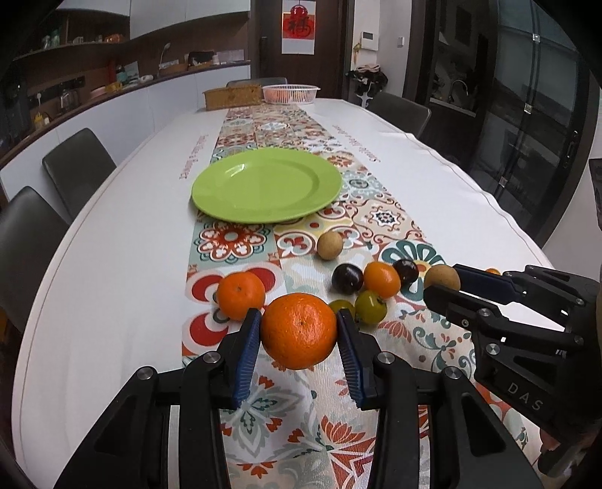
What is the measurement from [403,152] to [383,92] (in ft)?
1.73

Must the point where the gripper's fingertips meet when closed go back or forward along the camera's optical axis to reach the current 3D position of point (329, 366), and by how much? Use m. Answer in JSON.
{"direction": "forward", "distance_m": 0.034}

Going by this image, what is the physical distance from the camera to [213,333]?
0.18 metres

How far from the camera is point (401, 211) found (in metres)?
0.31

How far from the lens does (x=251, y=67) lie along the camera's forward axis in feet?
4.73

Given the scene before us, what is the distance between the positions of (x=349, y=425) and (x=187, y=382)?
12.9cm

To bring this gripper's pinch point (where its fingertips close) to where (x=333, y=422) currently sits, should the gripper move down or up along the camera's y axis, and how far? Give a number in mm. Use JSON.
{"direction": "down", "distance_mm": 85}

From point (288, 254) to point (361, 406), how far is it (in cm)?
18.9

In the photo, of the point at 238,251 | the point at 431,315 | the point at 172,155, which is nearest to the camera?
the point at 431,315

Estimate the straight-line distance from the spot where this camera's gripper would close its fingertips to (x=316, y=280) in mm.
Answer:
95

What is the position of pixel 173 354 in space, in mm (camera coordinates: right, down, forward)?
(-106, 84, 163)

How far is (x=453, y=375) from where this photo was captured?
6.1 cm

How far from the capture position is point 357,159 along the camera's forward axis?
42.8cm

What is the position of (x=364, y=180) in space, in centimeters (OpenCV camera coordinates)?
(11.1, -12.7, 36.4)

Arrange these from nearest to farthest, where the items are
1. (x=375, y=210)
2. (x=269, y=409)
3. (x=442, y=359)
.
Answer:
(x=269, y=409) → (x=442, y=359) → (x=375, y=210)

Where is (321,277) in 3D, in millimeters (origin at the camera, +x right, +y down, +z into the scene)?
(23, 21, 226)

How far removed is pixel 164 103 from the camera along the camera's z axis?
53.98 inches

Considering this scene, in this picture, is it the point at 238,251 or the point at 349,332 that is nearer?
the point at 349,332

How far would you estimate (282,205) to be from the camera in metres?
0.30

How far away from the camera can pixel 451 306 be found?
0.11 m

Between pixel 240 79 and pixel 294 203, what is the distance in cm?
183.7

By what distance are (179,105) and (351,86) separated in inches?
64.72

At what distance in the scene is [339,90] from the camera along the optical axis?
1.95 metres

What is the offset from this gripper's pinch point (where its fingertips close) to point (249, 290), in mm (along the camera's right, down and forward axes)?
(-38, -7, 46)

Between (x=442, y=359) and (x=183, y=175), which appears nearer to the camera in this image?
(x=442, y=359)

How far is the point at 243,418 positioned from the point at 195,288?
0.427 feet

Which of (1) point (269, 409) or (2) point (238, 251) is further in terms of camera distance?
(2) point (238, 251)
